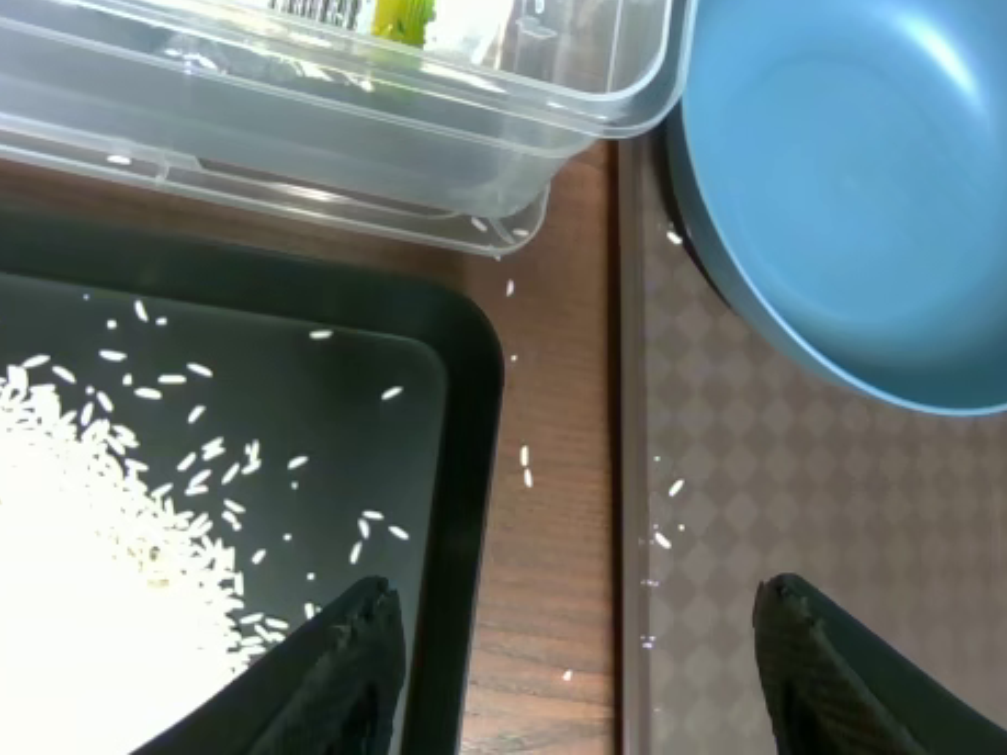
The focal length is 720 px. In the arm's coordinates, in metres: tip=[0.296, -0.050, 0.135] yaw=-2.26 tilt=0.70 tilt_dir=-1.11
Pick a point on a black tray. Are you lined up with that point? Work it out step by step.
Black tray: pixel (400, 451)
Spot straight below the gripper: (422, 538)
Error right in the picture ≈ -0.008 m
Error up in the picture ≈ 0.027 m
Picture right, in the arm's axes = (cos(yaw), sin(yaw)) = (cos(-2.26), sin(-2.26)) = (-0.636, -0.772)
Picture up, in the arm's axes = (-sin(yaw), cos(yaw)) = (0.772, -0.636)
Move = error right · picture right + error up · picture up = -0.008 · (-0.636, -0.772) + 0.027 · (0.772, -0.636) = (0.026, -0.011) m
New position = tip + move = (0.296, -0.050) + (0.026, -0.011) = (0.322, -0.061) m
Length of the move = √(0.026² + (-0.011)²) = 0.028 m
Lined up (within 0.02 m)? 0.028 ≥ 0.02, so no
